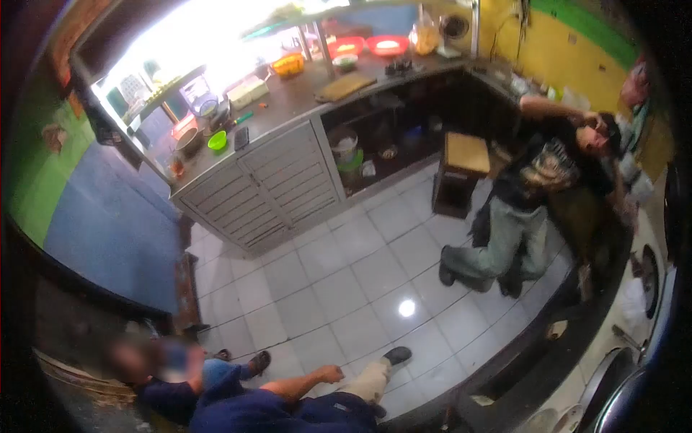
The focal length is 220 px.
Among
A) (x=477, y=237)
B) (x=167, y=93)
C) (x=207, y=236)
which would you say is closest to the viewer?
(x=167, y=93)

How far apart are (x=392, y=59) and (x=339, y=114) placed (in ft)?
1.98

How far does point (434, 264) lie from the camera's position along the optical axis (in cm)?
141.0

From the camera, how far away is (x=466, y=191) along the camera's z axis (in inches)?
54.91

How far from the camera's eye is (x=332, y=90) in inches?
39.52

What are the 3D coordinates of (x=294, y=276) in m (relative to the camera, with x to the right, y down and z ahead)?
(-0.362, 0.481, 1.566)

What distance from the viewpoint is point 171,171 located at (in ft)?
2.95

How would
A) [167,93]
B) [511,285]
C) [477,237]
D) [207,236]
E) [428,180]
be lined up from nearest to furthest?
[167,93] < [511,285] < [477,237] < [428,180] < [207,236]

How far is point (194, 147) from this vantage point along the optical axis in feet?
3.44

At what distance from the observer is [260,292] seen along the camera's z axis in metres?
1.57

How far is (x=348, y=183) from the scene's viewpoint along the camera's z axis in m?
1.58

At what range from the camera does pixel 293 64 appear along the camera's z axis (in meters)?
1.25

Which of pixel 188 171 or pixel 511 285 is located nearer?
pixel 188 171

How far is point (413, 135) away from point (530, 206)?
1.17m

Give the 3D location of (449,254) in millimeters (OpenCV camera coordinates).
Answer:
(681, 281, 1301)

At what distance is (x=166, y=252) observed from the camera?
1.48 meters

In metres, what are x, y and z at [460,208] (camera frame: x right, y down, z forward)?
(0.839, -0.017, 1.449)

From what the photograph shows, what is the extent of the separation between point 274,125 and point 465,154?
1.04 metres

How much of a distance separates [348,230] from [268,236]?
59.6 cm

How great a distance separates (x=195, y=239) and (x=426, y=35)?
276.9 cm

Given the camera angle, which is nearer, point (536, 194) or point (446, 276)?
point (536, 194)

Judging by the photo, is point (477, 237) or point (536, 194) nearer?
point (536, 194)

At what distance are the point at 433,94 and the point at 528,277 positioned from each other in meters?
1.58
